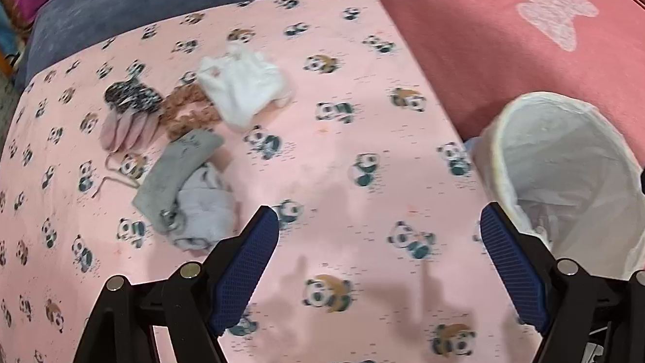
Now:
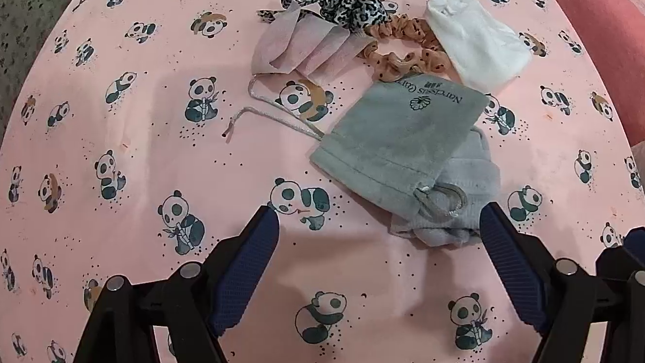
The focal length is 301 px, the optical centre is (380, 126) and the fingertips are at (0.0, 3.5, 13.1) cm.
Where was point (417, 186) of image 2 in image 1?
[161, 213]
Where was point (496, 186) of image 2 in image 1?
[216, 206]
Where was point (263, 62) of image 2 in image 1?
[103, 147]
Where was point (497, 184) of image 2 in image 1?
[221, 204]
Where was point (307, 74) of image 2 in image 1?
[129, 149]
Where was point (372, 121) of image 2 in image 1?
[160, 172]
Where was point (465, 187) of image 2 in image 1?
[187, 209]
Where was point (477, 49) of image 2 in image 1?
[231, 96]
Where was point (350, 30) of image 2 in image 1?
[147, 112]
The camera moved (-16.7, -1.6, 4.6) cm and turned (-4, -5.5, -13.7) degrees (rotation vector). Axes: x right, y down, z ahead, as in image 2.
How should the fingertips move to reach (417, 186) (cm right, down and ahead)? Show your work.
In image 1: (161, 213)
Lens distortion: too large to triangulate
Depth ≈ 14.0 cm
Right of the camera = (x - centre x) * depth / focal length = (417 - 380) * 14.0 / 301 = 1.7 cm
Down from the camera = (y - centre y) * depth / focal length = (186 - 126) * 14.0 / 301 = 2.8 cm
From the fingertips = (right, down, depth) - fingertips = (1.7, 2.8, 14.0) - (0.0, 3.5, 13.1) = (1.7, -0.7, 0.9) cm
Between the fingers? maybe
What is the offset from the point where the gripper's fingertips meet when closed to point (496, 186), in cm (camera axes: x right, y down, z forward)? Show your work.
In image 1: (216, 206)
Lens distortion: too large to triangulate
Depth ≈ 14.9 cm
Right of the camera ≈ 6.1 cm
Down from the camera ≈ 3.2 cm
From the fingertips = (right, down, depth) - fingertips = (6.1, 3.2, 14.9) - (0.0, 3.5, 13.1) = (6.1, -0.3, 1.8) cm
Between the fingers? no
